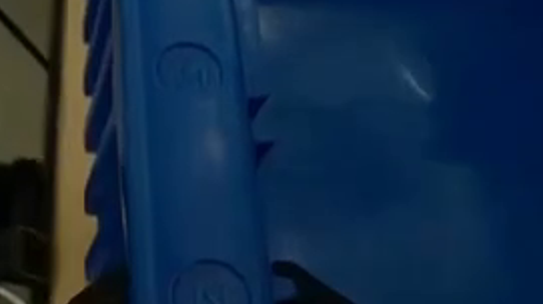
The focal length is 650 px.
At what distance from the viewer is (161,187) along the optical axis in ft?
0.291

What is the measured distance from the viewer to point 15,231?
1.801ft

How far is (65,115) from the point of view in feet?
2.126

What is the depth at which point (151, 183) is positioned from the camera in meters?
0.089

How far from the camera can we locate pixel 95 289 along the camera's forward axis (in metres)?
0.086

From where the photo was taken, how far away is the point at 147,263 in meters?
0.083

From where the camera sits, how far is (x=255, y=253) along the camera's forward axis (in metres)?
0.089

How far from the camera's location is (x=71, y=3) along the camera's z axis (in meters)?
0.708
